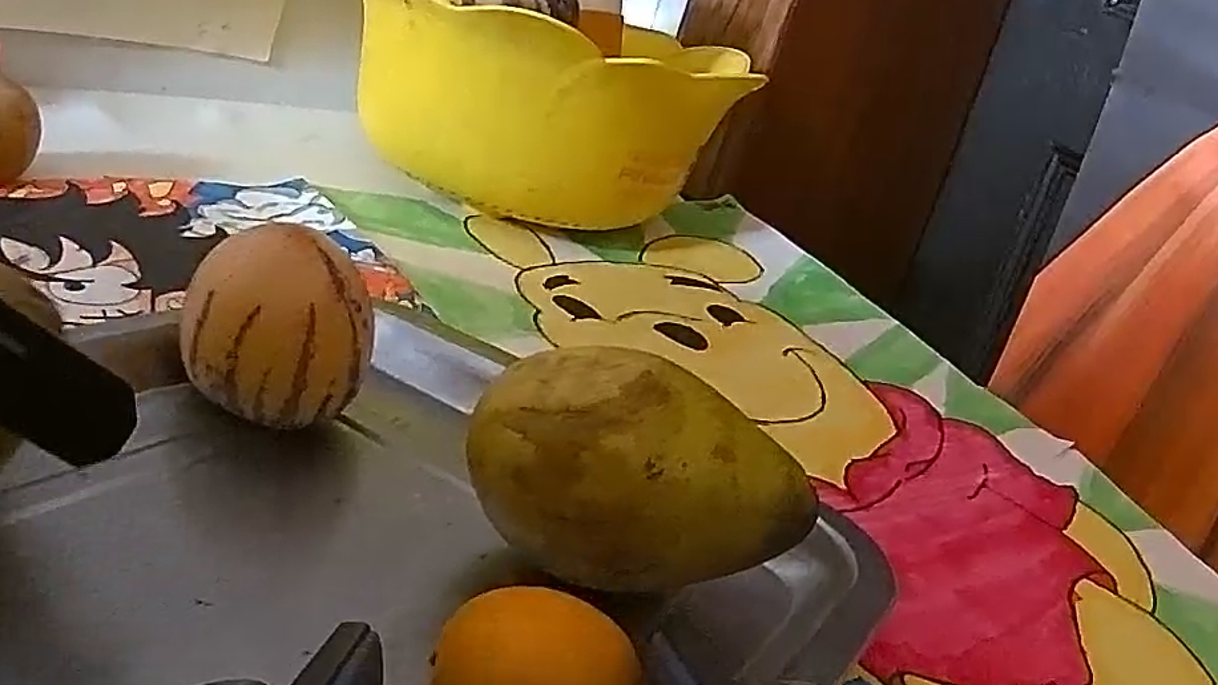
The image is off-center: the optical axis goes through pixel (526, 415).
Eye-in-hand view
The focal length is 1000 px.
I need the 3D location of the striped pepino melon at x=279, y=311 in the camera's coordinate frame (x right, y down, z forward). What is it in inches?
(-2.2, -0.9, 9.1)
